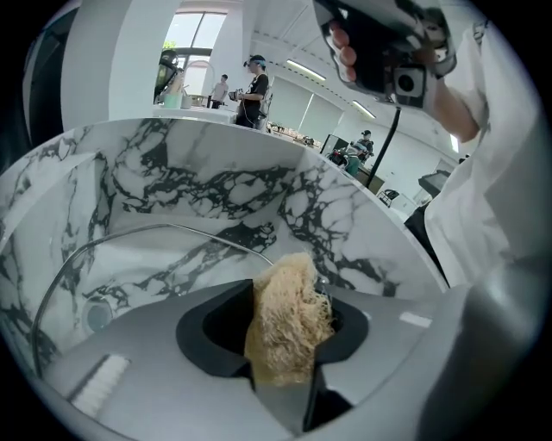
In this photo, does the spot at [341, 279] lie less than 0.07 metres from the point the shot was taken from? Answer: nope
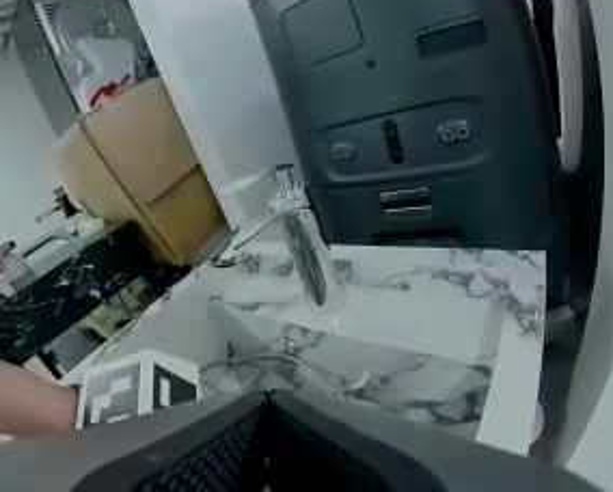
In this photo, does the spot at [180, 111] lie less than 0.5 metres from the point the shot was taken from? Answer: nope
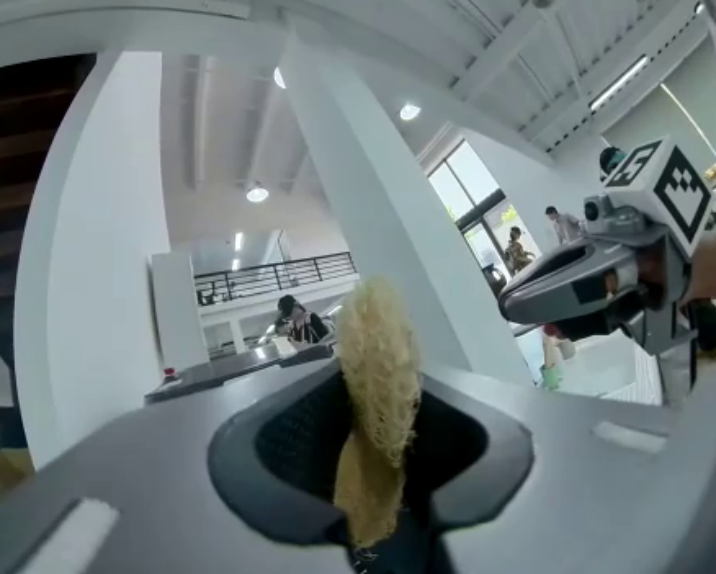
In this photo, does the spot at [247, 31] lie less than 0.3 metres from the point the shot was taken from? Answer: nope
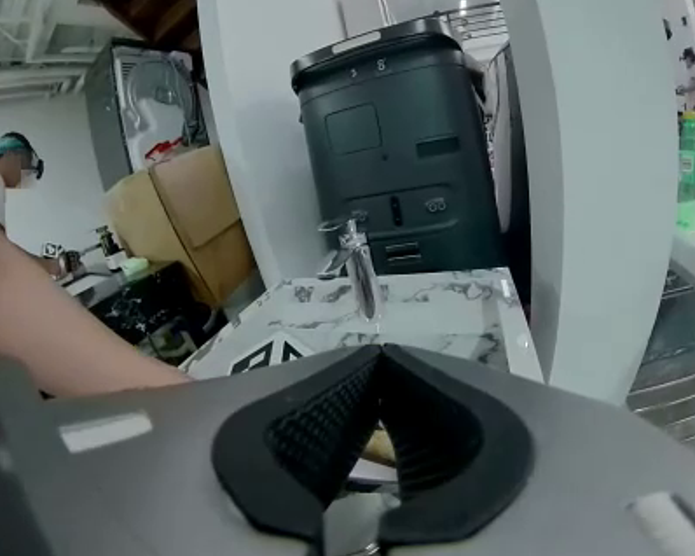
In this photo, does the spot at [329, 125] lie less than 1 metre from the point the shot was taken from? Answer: yep
